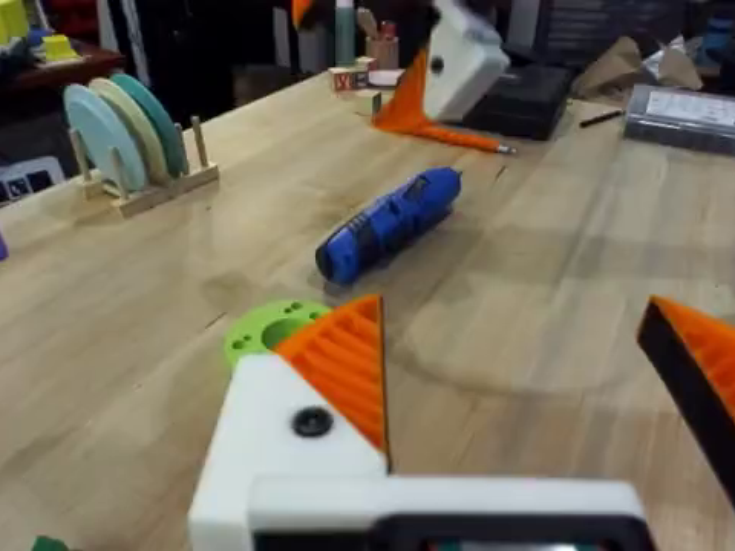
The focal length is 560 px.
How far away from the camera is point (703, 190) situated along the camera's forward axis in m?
0.64

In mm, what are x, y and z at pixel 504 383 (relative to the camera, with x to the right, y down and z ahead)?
(97, 76, 391)

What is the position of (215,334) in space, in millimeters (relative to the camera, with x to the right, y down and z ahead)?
(-117, 45, 431)

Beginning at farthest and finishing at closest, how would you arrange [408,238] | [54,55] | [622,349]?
[54,55]
[408,238]
[622,349]

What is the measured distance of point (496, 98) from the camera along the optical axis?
2.500ft

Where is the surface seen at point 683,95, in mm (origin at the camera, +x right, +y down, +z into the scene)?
(487, -277, 847)

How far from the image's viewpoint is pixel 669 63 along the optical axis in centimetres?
105.3

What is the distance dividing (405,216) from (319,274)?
0.10 m

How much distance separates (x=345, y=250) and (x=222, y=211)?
18.6cm

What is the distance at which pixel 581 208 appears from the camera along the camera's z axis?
60.3cm

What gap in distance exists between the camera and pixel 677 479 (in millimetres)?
326

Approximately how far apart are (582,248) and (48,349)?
1.534ft

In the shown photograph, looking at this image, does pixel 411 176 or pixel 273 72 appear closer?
pixel 411 176

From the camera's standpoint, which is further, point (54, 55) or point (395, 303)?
point (54, 55)

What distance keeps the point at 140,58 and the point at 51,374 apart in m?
2.57

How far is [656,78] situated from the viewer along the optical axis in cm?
104.6

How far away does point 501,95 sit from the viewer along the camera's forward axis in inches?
29.86

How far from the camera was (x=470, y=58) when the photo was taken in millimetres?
333

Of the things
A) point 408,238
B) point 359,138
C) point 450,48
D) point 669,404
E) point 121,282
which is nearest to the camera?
point 450,48

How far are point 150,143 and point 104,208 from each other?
0.09 m

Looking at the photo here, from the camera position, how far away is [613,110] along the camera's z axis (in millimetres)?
870

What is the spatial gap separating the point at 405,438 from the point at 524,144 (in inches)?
20.85

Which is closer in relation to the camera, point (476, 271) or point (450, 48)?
point (450, 48)
